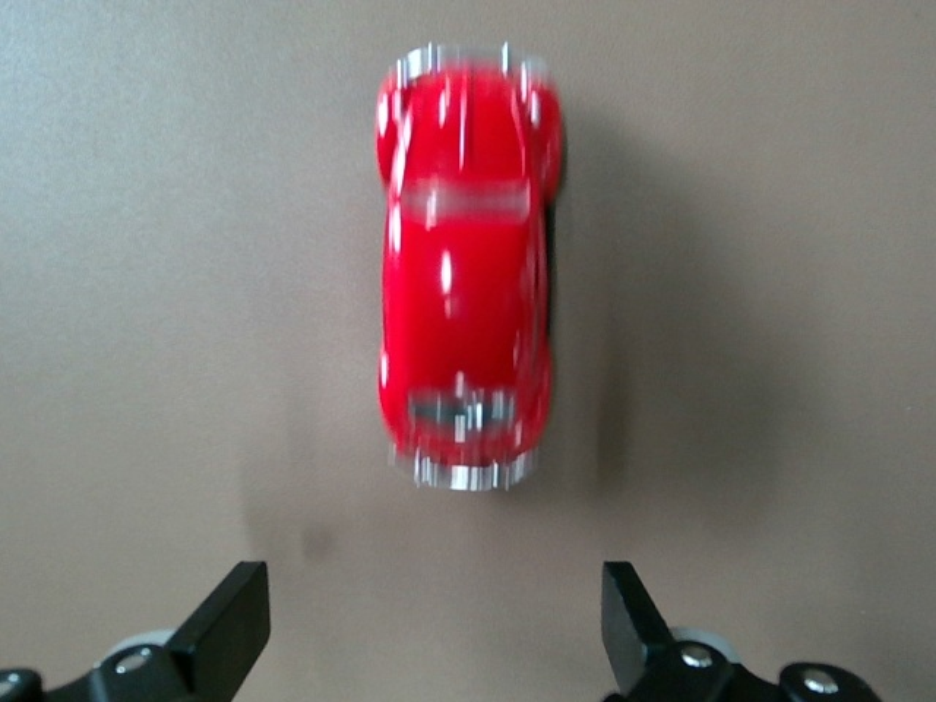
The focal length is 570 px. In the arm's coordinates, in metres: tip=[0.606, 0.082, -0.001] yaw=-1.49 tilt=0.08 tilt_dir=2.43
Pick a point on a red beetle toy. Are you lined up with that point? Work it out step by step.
Red beetle toy: pixel (470, 120)
Going straight down, the gripper lands at: (438, 563)
Error right in the image ≈ 0.014 m
Error up in the image ≈ 0.117 m
Image right, in the arm's axes = (cos(yaw), sin(yaw)) = (cos(-1.49), sin(-1.49)) = (0.081, -0.997)
Image up, in the arm's axes = (-sin(yaw), cos(yaw)) = (0.997, 0.081)
Move = error right · image right + error up · image up = 0.014 · (0.081, -0.997) + 0.117 · (0.997, 0.081) = (0.118, -0.004) m
Target = tip + move = (0.606, 0.082) + (0.118, -0.004) = (0.724, 0.078) m
Length of the move = √(0.118² + (-0.004)²) = 0.118 m
Lined up (within 0.02 m)? 0.118 ≥ 0.02, so no
